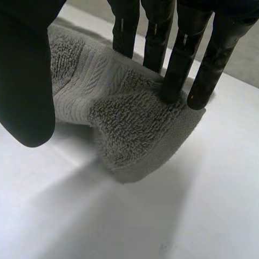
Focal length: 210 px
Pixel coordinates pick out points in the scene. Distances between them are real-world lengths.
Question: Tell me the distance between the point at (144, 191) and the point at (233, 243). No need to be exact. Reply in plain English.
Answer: Best guess: 8 cm.

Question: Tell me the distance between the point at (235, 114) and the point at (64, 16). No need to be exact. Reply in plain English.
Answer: Best guess: 57 cm.

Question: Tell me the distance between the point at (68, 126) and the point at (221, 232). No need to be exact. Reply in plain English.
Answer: Best guess: 17 cm.

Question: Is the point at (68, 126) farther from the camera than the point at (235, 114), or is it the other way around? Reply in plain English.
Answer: The more distant is the point at (235, 114).

